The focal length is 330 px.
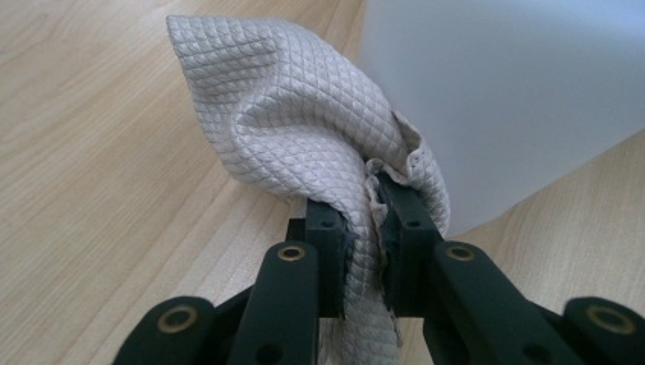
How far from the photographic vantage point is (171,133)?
17.5cm

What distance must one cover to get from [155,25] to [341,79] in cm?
17.5

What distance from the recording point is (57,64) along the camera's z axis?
189 mm

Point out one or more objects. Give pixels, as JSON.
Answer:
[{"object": "cup", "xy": [516, 92]}]

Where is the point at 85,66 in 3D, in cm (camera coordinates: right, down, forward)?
(-13.7, -6.8, 18.9)

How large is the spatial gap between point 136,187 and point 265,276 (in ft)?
0.425

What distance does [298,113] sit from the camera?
0.089 metres

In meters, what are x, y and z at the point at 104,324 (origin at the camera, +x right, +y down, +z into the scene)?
(-0.092, 0.060, 0.138)

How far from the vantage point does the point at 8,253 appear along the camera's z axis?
5.82 inches

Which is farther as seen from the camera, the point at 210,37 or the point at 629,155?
the point at 629,155

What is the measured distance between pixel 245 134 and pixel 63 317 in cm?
12.3

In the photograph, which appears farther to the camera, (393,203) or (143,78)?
(143,78)

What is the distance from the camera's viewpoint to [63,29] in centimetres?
19.9

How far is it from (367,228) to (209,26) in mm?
67

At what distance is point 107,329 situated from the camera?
0.452ft

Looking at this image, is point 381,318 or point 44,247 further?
point 44,247

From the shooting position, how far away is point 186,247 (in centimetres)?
15.2

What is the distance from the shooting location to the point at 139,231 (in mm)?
154
